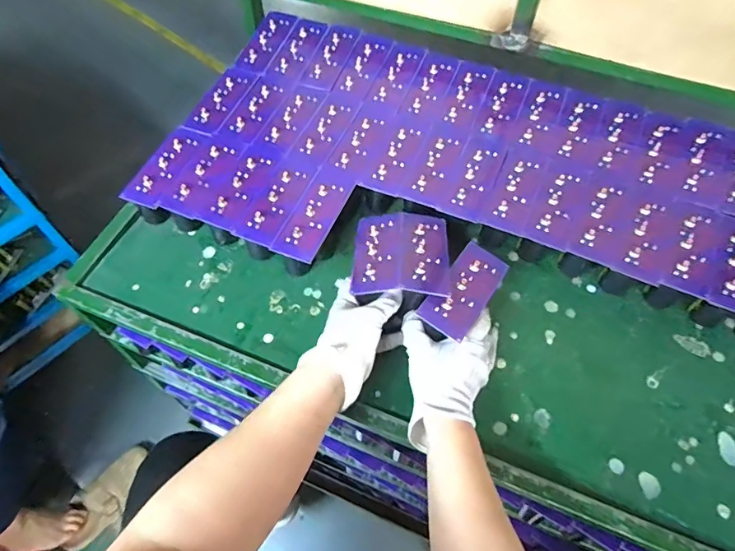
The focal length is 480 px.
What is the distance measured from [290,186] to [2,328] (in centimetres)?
86.6

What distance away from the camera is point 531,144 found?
656 mm

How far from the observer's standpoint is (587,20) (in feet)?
1.959

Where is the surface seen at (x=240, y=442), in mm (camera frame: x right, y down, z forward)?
(-105, 138, 399)

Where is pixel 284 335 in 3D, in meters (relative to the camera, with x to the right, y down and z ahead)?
(-0.098, 0.070, 0.566)

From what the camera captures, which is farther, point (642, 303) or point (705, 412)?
point (642, 303)

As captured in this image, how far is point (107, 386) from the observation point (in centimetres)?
120.4

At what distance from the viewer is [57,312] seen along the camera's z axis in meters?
1.155

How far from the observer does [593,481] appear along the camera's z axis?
1.573 feet

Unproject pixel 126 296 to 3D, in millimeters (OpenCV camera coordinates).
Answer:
(-296, 26, 590)

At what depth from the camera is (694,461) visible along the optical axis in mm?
498

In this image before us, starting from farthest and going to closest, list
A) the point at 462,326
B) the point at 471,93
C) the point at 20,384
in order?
the point at 20,384
the point at 471,93
the point at 462,326

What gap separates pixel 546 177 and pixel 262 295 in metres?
0.394

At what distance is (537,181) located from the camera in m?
0.622

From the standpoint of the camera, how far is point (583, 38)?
2.021ft

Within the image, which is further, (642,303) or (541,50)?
(541,50)

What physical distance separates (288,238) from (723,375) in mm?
530

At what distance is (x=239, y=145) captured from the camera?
2.138ft

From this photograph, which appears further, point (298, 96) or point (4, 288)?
point (4, 288)

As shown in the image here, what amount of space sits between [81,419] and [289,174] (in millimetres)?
937

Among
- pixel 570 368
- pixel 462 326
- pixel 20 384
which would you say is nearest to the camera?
pixel 462 326

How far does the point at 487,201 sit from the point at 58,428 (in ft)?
3.705

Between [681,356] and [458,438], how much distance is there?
313 mm
